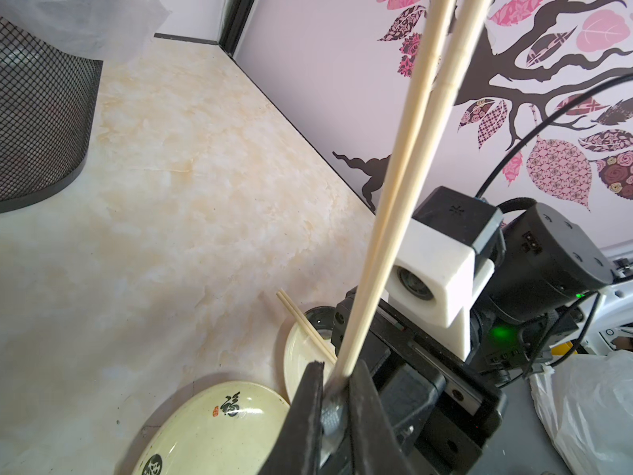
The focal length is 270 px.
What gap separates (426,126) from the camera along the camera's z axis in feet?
0.181

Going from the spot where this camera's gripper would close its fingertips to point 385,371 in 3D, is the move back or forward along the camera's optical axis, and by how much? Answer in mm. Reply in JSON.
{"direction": "forward", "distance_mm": 49}

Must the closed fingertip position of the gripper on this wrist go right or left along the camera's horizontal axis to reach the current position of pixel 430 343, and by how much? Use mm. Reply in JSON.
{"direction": "right", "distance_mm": 58}

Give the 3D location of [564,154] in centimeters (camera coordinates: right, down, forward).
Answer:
(49.1, -15.3, 48.8)

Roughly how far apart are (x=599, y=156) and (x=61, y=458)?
32.05 inches

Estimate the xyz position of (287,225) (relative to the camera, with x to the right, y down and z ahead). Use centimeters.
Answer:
(-4.7, -2.0, 45.0)

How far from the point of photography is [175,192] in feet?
1.183

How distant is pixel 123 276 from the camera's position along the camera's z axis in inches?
10.93

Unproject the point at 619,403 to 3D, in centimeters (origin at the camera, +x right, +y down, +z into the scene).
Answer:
(58.7, 30.1, 48.6)

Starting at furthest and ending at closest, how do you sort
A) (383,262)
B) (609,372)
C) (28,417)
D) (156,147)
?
1. (609,372)
2. (156,147)
3. (28,417)
4. (383,262)

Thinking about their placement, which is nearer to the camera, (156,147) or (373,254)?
(373,254)

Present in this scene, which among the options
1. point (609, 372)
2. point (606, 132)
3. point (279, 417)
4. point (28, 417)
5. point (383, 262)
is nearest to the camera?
point (383, 262)

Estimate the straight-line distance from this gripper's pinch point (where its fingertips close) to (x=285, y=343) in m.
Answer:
0.256

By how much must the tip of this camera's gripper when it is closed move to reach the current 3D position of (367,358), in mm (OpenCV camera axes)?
(22, 13, 45)

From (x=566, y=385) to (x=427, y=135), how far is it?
80.1 cm

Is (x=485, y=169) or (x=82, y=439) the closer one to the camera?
(x=82, y=439)

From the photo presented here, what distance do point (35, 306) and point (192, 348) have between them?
124 millimetres

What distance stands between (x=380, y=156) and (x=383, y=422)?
2.146ft

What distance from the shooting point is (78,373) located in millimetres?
226

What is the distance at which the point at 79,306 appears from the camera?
24.7 centimetres

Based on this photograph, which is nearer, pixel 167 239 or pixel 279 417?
pixel 279 417

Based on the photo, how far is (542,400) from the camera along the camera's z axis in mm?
576

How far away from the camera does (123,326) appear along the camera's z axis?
0.257 metres

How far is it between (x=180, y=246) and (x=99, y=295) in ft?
0.287

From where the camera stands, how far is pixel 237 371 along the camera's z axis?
0.291 metres

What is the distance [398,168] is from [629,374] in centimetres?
80.1

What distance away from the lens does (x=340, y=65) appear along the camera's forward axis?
24.03 inches
